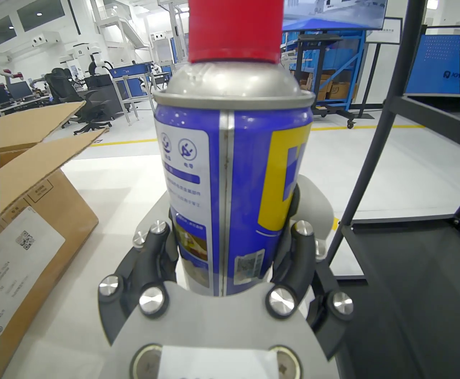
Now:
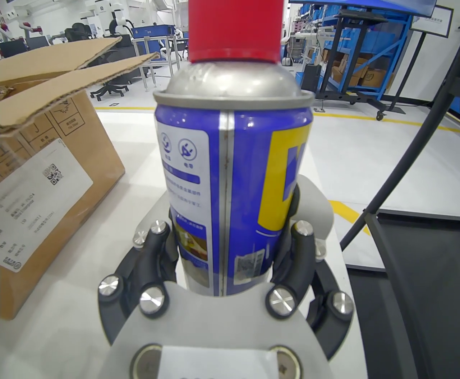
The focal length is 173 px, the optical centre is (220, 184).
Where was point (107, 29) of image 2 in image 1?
[86, 71]
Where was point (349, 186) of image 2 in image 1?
[331, 195]
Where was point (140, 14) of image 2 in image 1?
[119, 53]
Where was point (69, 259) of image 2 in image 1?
[46, 318]
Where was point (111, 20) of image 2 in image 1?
[90, 63]
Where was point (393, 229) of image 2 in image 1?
[369, 238]
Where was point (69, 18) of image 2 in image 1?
[49, 62]
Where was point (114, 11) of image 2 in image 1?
[92, 54]
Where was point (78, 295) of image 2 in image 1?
[57, 353]
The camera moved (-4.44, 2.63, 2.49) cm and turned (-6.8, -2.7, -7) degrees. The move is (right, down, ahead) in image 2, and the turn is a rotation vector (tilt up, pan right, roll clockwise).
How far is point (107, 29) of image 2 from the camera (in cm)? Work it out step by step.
Same point in image 1: (86, 71)
Lens distortion: too large to triangulate
Estimated depth ≈ 325.9 cm
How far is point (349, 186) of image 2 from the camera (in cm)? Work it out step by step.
Same point in image 1: (331, 195)
Lens distortion: too large to triangulate
Estimated depth ≈ 110.5 cm
